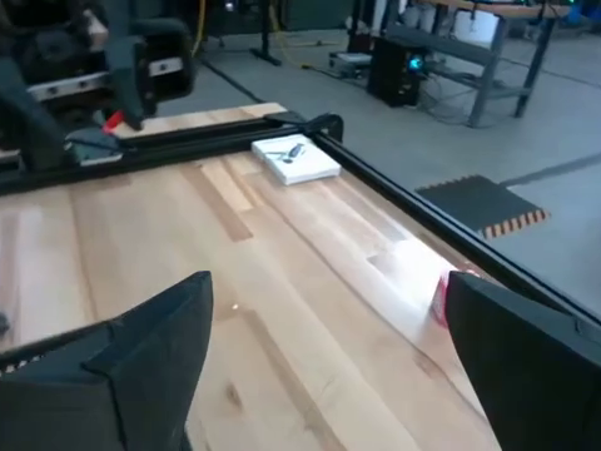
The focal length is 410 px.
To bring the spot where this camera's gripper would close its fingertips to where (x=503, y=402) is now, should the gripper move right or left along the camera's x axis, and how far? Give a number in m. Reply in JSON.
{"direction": "right", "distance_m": 0.031}

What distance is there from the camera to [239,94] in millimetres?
3361

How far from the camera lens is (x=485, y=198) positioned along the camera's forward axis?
2224 millimetres

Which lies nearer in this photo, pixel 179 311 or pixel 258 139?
pixel 179 311

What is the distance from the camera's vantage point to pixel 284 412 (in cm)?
28.0

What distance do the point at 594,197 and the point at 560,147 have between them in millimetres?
723

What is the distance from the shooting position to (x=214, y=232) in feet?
1.46

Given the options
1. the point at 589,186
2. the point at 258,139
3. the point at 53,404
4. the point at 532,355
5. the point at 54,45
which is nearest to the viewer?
the point at 53,404

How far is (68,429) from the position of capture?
0.05 metres

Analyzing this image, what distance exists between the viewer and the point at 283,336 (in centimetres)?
33.4

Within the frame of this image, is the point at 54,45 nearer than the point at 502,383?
No

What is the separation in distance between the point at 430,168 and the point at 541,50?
1.62 meters

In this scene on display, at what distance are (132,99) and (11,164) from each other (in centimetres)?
34.7

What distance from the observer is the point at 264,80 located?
376.5 centimetres

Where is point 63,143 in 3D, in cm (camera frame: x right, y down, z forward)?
(-13.4, -4.6, 22.8)

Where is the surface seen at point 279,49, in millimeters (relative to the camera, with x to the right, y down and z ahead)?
(-234, -2001, 4618)

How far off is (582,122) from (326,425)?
3.97 m

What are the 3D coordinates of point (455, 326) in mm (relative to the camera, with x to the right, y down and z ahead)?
(39, 25, 102)

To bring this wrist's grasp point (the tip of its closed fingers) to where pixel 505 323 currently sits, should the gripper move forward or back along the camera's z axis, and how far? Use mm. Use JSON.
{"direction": "back", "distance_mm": 28}

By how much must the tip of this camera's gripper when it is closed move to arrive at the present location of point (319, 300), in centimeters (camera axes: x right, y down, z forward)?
(0.7, 4.9, 26.0)

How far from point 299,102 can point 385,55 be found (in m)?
0.80

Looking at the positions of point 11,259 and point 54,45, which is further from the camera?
point 11,259

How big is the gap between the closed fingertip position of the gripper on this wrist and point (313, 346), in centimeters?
23.1

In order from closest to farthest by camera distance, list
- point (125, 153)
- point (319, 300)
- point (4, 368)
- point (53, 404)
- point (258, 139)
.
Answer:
1. point (53, 404)
2. point (4, 368)
3. point (319, 300)
4. point (125, 153)
5. point (258, 139)

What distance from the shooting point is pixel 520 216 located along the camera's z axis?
6.894 feet

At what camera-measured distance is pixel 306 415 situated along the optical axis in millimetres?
279

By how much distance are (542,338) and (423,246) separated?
385 mm
